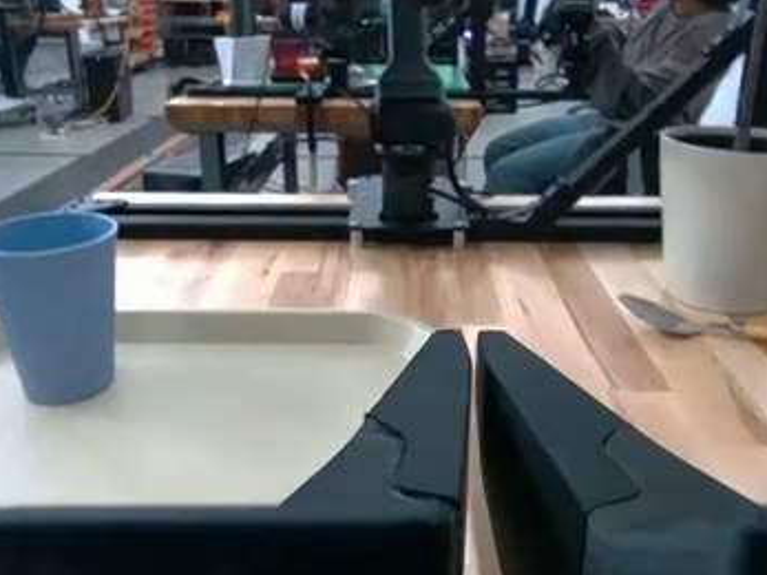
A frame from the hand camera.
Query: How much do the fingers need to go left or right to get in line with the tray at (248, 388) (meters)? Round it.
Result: Left by 0.13 meters
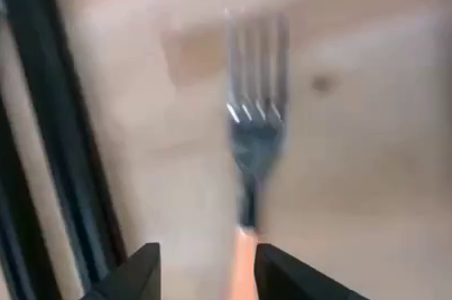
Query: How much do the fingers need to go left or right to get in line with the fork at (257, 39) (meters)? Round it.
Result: Right by 0.02 meters
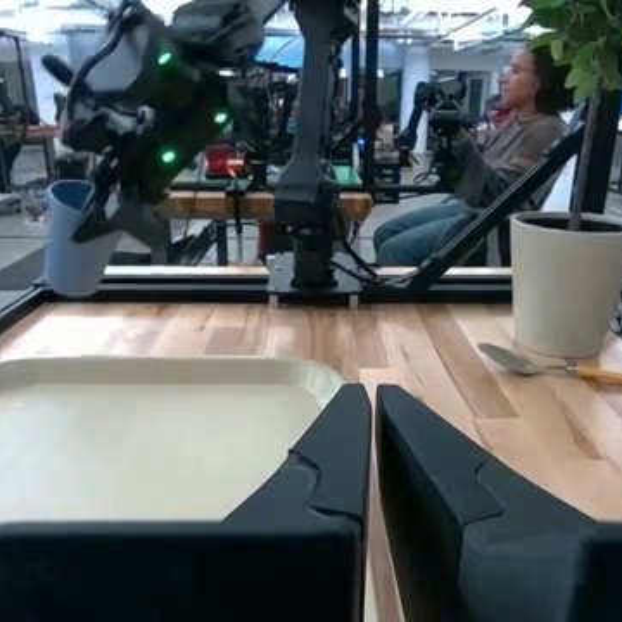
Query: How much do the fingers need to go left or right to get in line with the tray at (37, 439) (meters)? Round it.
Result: Left by 0.25 meters
